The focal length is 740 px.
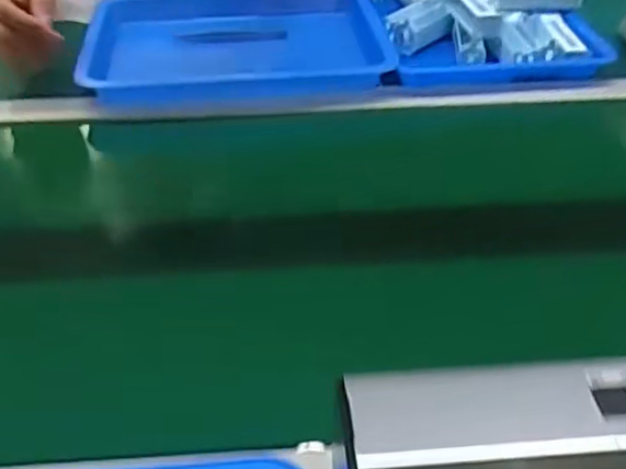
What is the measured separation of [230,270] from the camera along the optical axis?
1.172m

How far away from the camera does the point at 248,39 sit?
86.4cm

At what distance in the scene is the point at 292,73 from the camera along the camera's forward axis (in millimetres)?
791

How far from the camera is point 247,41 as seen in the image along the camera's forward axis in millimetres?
862

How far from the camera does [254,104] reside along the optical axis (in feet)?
2.637

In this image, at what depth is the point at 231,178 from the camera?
3.788ft

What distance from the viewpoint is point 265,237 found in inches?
46.46

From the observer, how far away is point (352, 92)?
79.2cm

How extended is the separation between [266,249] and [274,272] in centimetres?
3.9

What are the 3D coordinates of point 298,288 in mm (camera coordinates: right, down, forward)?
(-23, 87, 1183)

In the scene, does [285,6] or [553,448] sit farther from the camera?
[285,6]

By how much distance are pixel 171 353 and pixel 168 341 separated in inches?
0.77

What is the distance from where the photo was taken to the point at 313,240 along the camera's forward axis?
1.181 m

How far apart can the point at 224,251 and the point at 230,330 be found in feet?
0.413

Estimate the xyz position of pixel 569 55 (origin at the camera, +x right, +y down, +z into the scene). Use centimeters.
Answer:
(27.9, -19.5, 80.1)

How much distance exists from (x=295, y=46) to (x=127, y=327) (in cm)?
51.9

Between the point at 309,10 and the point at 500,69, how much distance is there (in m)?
0.257

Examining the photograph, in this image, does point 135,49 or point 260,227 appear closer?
point 135,49

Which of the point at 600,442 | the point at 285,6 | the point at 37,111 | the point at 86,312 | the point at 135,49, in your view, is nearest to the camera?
the point at 600,442

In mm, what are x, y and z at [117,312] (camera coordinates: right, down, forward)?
(-297, 119, 1118)

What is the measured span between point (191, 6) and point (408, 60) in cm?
27.8

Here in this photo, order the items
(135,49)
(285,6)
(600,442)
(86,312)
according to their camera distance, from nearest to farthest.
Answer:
(600,442) < (135,49) < (285,6) < (86,312)

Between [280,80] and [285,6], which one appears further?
[285,6]
